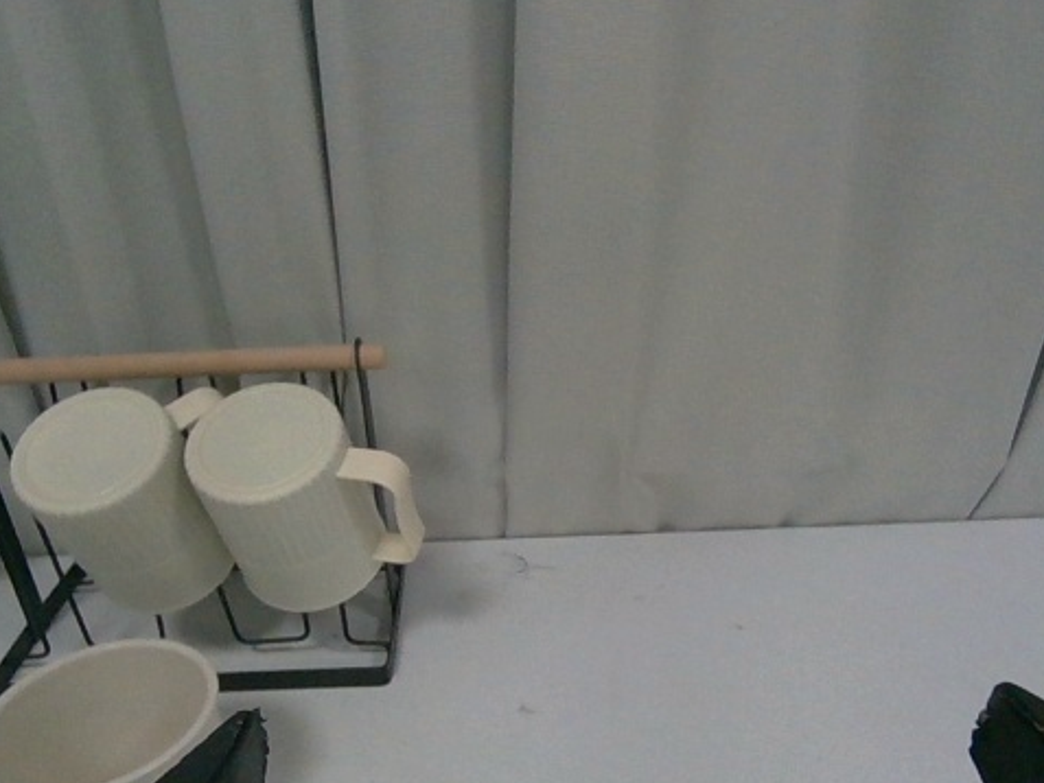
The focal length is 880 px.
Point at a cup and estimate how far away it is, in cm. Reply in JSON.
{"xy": [283, 486], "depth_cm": 39.4}
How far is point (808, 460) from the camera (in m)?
0.592
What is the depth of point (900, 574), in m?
0.577
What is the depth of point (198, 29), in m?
0.415
